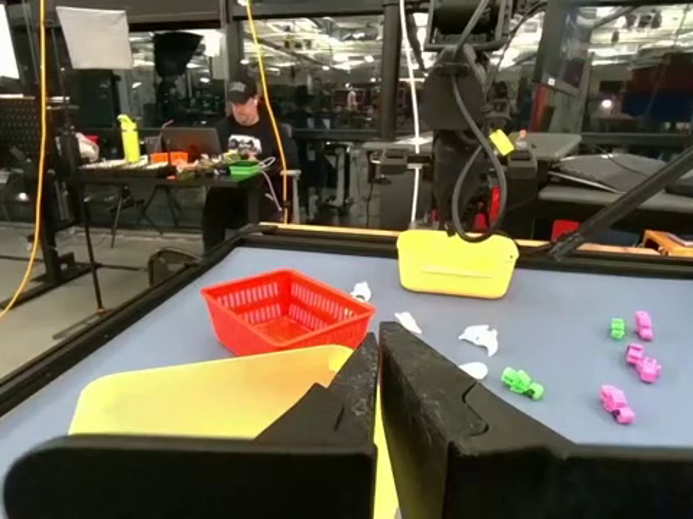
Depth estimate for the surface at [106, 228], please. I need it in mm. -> The camera is 3814 millimeters from the surface at [106, 228].
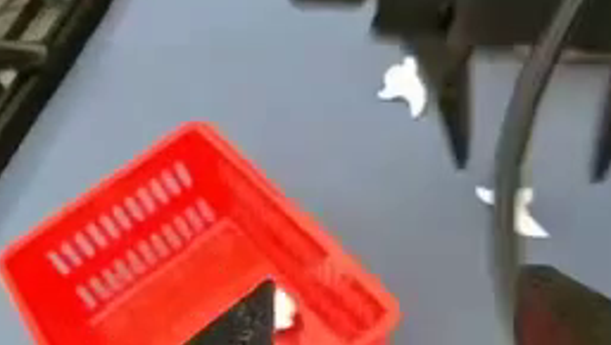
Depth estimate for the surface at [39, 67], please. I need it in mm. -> The camera is 502 millimeters from the surface at [39, 67].
